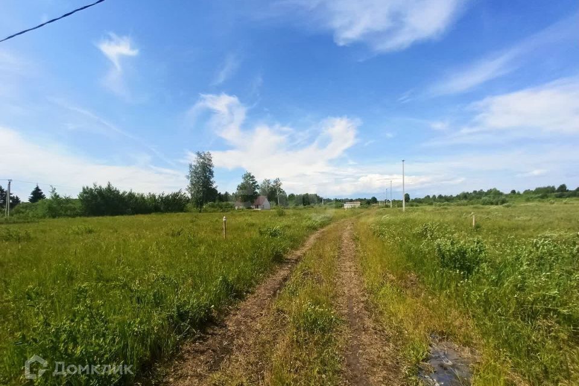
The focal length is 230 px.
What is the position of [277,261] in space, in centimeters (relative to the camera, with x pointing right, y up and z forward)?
(-48, -268, 916)

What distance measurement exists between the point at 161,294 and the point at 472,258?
7.63m

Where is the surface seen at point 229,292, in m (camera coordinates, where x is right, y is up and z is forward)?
(-1.48, -2.46, 5.78)

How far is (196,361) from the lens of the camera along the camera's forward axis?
3477mm

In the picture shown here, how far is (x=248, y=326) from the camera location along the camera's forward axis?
446cm

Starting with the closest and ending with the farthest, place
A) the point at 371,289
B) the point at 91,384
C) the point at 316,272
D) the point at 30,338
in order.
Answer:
the point at 91,384
the point at 30,338
the point at 371,289
the point at 316,272

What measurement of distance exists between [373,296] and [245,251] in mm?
4862

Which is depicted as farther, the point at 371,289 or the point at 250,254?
the point at 250,254

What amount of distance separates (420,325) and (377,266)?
3370 millimetres

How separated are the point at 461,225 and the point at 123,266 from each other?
65.3 feet

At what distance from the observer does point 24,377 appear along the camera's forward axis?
107 inches

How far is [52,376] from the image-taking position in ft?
8.69

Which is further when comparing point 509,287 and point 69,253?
point 69,253

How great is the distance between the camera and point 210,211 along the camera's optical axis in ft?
186

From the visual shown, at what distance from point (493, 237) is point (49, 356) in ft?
48.8

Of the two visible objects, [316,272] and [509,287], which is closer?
[509,287]

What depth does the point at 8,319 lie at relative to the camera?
402cm

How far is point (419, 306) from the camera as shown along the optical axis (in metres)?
4.78

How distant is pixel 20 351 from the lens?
2980 mm

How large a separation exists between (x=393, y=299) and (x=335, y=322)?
5.47ft

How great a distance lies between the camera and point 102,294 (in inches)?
188

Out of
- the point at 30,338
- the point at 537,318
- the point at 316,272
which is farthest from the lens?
the point at 316,272

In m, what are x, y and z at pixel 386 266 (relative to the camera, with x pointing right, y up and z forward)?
(3.07, -2.33, 7.39)
